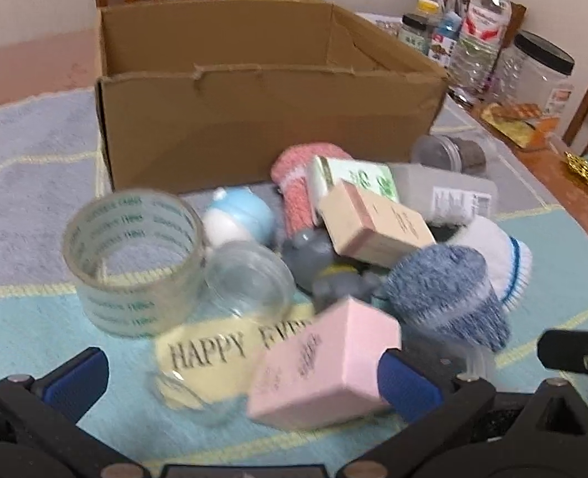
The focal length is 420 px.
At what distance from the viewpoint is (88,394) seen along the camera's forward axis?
109mm

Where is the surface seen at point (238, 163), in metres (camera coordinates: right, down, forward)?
(-0.042, -0.058, 0.311)

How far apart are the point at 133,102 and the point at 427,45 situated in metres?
0.541

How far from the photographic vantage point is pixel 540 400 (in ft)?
0.263

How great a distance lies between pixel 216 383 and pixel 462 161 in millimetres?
278

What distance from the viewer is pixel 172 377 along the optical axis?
0.688 feet

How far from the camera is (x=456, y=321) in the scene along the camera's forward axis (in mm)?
215

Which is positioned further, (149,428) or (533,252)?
(533,252)

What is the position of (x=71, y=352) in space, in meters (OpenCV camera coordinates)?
(-0.126, 0.065, 0.207)

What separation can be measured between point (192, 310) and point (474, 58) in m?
0.540

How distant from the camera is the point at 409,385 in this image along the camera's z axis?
113 mm

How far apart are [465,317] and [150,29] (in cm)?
40.9

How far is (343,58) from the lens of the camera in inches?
18.59

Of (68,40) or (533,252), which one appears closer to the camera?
(533,252)

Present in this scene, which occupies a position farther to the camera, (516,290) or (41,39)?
(41,39)

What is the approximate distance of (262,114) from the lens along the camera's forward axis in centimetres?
28.4

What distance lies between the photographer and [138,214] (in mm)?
257
